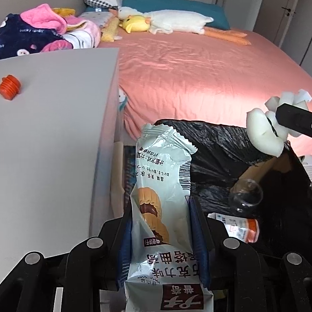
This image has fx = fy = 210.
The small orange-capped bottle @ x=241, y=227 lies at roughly 455 mm from the camera.
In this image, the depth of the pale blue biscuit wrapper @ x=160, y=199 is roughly 109 mm.
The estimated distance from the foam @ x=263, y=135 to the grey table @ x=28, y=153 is 259 mm.
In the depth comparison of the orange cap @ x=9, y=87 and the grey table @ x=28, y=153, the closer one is the grey table.
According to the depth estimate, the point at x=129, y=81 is 862 mm from the camera.
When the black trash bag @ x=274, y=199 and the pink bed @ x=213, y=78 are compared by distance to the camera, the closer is the black trash bag.
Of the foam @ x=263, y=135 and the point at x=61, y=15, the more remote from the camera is the point at x=61, y=15.
